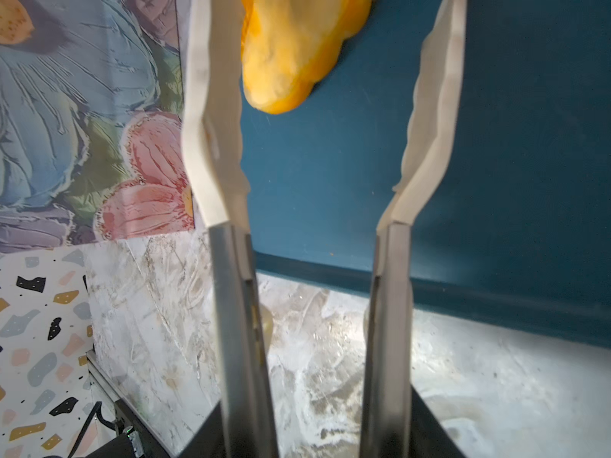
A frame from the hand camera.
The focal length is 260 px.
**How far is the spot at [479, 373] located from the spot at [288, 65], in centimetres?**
16 cm

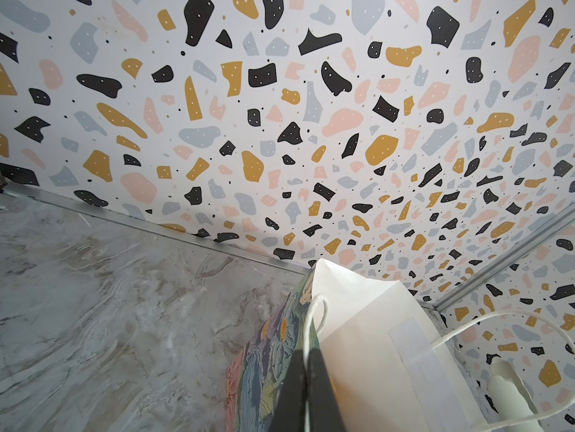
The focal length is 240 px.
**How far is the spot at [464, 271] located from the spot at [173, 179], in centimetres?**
89 cm

